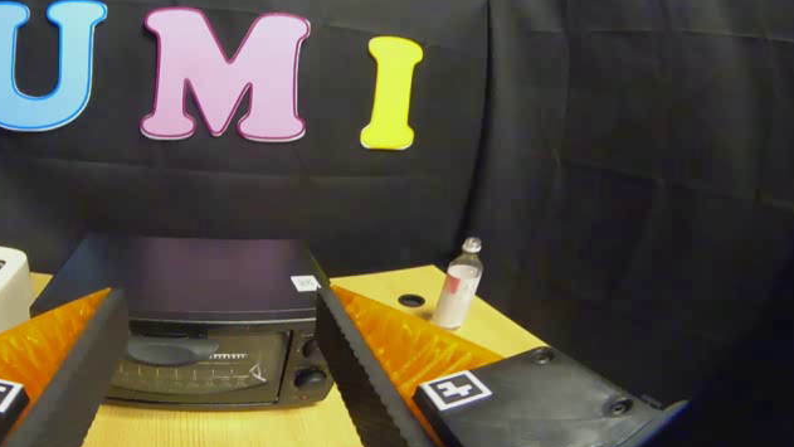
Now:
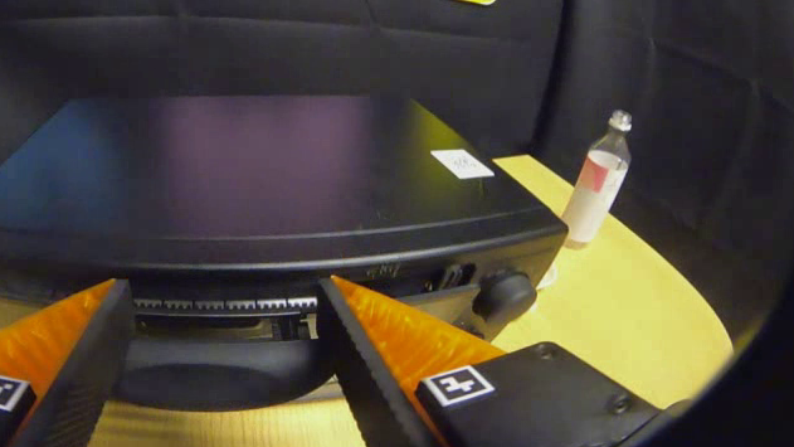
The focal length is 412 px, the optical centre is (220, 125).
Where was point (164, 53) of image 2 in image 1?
[144, 192]
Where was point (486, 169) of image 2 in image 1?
[316, 286]
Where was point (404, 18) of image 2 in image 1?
[329, 167]
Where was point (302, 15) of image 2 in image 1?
[249, 168]
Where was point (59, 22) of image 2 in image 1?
[68, 163]
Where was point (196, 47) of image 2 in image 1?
[168, 189]
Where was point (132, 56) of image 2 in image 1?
[121, 193]
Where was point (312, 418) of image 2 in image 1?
[226, 425]
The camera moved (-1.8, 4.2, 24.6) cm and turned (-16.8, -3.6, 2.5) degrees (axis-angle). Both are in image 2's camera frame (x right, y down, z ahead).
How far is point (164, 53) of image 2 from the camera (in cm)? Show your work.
In image 1: (144, 192)
Lens distortion: too large to triangulate
Depth ~ 62.6 cm
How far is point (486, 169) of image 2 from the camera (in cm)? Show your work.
In image 1: (316, 286)
Lens distortion: too large to triangulate
Depth ~ 21.2 cm
